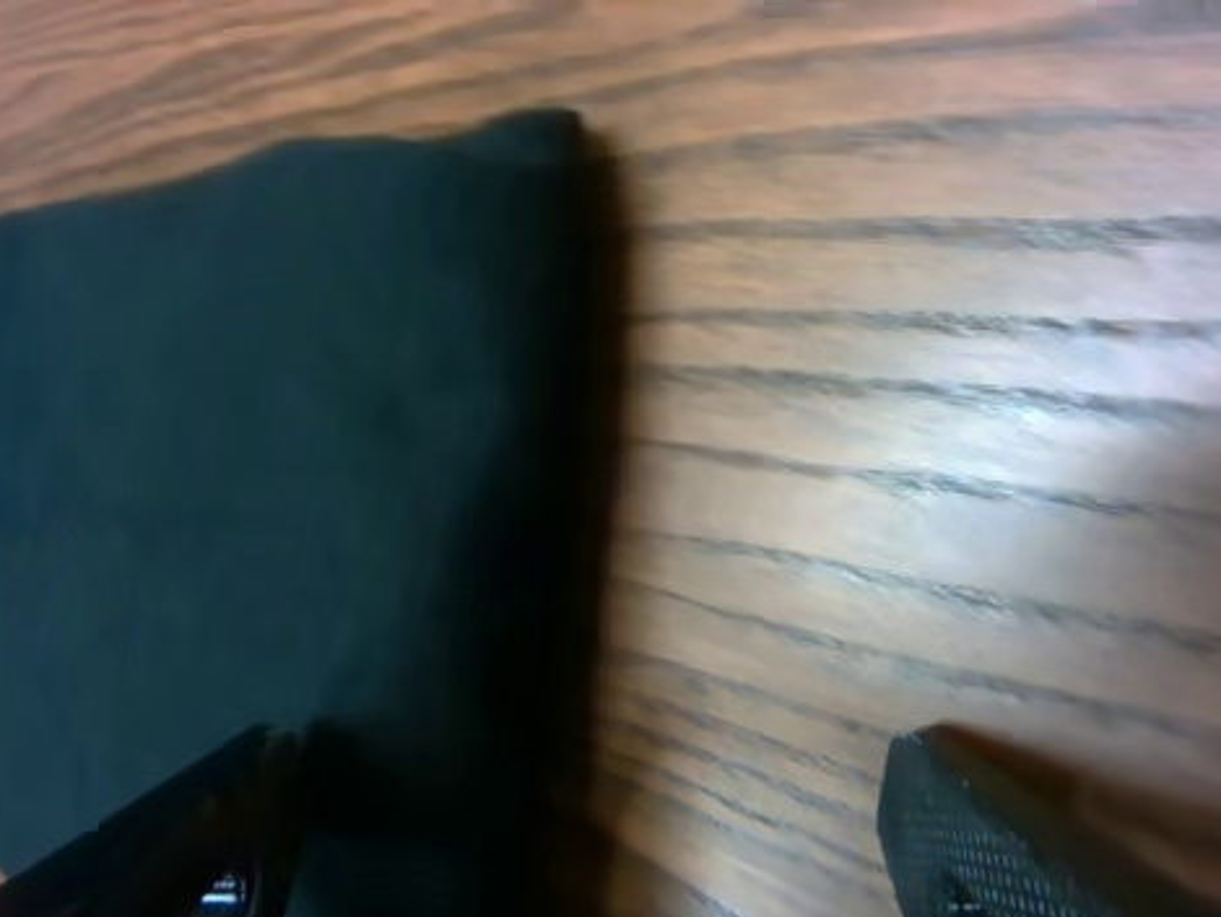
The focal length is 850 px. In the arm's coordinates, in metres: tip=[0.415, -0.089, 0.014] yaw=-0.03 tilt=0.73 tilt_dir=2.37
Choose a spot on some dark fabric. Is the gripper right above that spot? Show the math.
Dark fabric: at (172, 429)
Spot straight below the gripper: (689, 725)
Gap right in the image ≈ -0.088 m
Gap up in the image ≈ 0.042 m
Image right, in the arm's axes = (cos(yaw), sin(yaw)) = (cos(-0.03), sin(-0.03)) = (1.000, -0.030)
Image up, in the arm's axes = (-sin(yaw), cos(yaw)) = (0.030, 1.000)
Move = gap right * image right + gap up * image up = -0.088 * (1.000, -0.030) + 0.042 * (0.030, 1.000) = (-0.087, 0.045) m
New position = tip + move = (0.415, -0.089) + (-0.087, 0.045) = (0.328, -0.044) m
Distance to move = sqrt((-0.087)^2 + 0.045^2) = 0.098 m
Lined up (within 0.02 m)? 0.098 >= 0.02, so no
